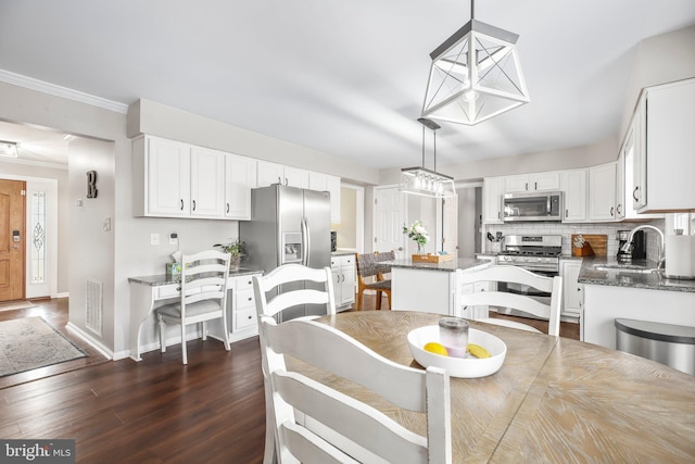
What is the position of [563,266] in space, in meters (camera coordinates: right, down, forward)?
(2.89, 0.47, 4.43)

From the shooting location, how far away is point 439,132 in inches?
158

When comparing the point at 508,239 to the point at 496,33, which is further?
the point at 508,239

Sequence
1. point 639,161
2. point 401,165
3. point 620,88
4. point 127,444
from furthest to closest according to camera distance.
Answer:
point 401,165
point 620,88
point 639,161
point 127,444

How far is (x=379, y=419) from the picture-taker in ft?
1.82

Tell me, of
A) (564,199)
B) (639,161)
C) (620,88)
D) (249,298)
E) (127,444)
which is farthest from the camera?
(564,199)

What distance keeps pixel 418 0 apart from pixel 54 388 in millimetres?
3614

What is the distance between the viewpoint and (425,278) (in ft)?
10.6

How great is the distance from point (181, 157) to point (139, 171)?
406 mm

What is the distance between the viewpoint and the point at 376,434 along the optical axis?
0.56 meters

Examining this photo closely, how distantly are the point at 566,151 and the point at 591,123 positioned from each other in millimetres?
1175

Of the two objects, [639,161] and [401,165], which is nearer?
[639,161]

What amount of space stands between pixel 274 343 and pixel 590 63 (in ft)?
9.58

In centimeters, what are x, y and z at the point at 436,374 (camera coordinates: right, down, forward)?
(12, 19, 45)

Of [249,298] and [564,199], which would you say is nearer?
[249,298]

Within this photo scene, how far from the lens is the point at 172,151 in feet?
10.8

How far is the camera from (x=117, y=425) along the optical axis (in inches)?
80.2

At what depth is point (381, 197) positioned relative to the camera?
643cm

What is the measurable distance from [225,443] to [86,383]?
1.55 m

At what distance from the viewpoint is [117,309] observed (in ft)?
10.3

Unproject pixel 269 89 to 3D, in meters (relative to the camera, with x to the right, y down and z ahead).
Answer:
(-0.67, -1.23, 2.86)

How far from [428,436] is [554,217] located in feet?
16.9

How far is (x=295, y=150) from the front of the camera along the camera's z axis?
4.65 m
